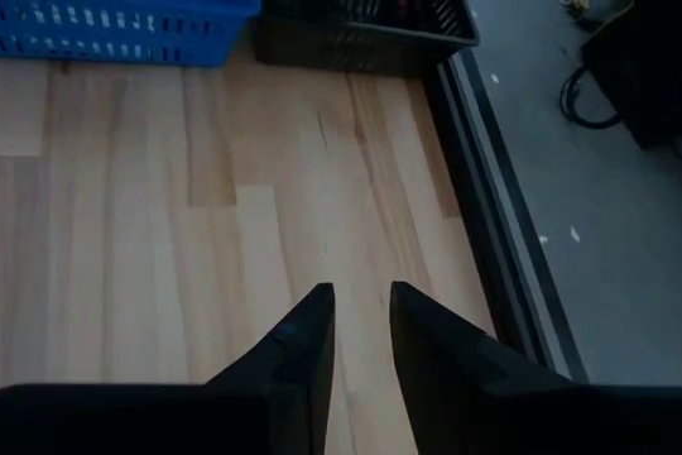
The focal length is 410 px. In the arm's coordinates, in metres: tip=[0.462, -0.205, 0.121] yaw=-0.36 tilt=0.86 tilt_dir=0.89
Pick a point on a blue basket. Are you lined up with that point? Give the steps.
Blue basket: pixel (167, 32)
Where the gripper would land, going straight down: (260, 357)
Gap right in the image ~ -0.072 m
Gap up in the image ~ 0.154 m
Image right, in the arm's axes = (cos(yaw), sin(yaw)) = (cos(-0.36), sin(-0.36)) = (0.936, -0.352)
Image up, in the arm's axes = (-sin(yaw), cos(yaw)) = (0.352, 0.936)
Move = gap right * image right + gap up * image up = -0.072 * (0.936, -0.352) + 0.154 * (0.352, 0.936) = (-0.013, 0.169) m
Target = tip + move = (0.462, -0.205) + (-0.013, 0.169) = (0.449, -0.036) m
Distance to move = sqrt((-0.013)**2 + 0.169**2) = 0.169 m
Lined up (within 0.02 m)? 0.169 >= 0.02, so no
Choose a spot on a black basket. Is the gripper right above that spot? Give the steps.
Black basket: pixel (383, 37)
Where the gripper would land, going straight down: (260, 357)
Gap right in the image ~ 0.049 m
Gap up in the image ~ 0.185 m
Image right, in the arm's axes = (cos(yaw), sin(yaw)) = (cos(-0.36), sin(-0.36)) = (0.936, -0.352)
Image up, in the arm's axes = (-sin(yaw), cos(yaw)) = (0.352, 0.936)
Move = gap right * image right + gap up * image up = 0.049 * (0.936, -0.352) + 0.185 * (0.352, 0.936) = (0.111, 0.156) m
Target = tip + move = (0.462, -0.205) + (0.111, 0.156) = (0.573, -0.049) m
Distance to move = sqrt(0.111**2 + 0.156**2) = 0.191 m
Lined up (within 0.02 m)? 0.191 >= 0.02, so no
